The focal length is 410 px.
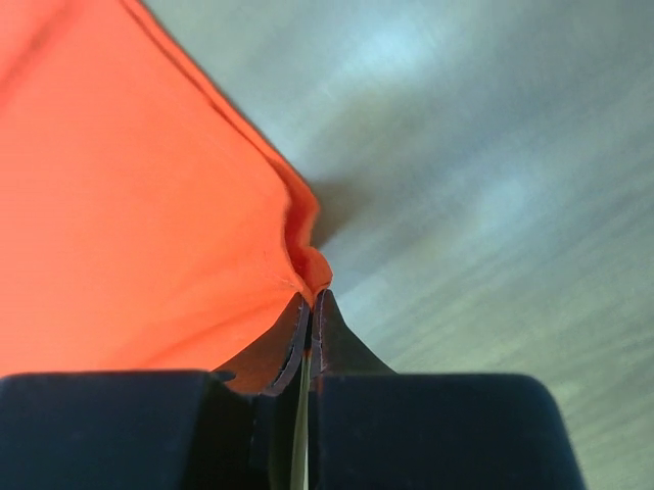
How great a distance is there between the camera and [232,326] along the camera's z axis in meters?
0.223

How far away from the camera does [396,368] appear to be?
22.2 centimetres

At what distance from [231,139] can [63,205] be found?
3.94 inches

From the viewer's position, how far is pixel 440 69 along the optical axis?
6.72 inches

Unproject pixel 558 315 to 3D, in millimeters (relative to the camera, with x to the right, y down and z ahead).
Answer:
(116, 34, 202)

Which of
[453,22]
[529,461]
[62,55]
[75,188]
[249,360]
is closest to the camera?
[529,461]

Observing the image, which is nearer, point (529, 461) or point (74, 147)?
point (529, 461)

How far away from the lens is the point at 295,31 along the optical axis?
6.76 inches

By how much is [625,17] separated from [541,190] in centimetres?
7.2

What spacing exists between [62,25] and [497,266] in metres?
0.231

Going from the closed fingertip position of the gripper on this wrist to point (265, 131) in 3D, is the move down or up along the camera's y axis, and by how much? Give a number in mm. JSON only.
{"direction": "up", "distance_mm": 73}

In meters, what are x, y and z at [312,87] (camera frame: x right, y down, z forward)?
(-0.007, -0.071, 0.179)

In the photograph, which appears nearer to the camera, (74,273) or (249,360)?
(249,360)

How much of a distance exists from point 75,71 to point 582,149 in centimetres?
23.4

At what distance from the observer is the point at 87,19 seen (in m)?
0.178

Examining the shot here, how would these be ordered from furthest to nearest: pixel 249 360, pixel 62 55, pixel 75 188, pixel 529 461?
1. pixel 75 188
2. pixel 62 55
3. pixel 249 360
4. pixel 529 461

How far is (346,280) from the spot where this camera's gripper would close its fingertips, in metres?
0.060

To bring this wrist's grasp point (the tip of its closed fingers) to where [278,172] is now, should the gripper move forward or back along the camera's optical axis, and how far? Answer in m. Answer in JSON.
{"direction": "forward", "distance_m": 0.043}

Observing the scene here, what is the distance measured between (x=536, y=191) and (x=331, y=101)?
102 mm

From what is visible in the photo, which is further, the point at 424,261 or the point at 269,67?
the point at 424,261

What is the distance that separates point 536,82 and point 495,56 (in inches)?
0.82

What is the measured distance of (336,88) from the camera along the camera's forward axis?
178mm

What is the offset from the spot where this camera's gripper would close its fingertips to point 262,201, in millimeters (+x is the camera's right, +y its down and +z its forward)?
(-27, -42, 48)

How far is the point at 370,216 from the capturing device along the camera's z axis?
195 millimetres

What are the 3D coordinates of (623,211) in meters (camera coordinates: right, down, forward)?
(0.134, -0.016, 0.182)

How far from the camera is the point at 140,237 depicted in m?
0.211

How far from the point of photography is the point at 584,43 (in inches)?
6.37
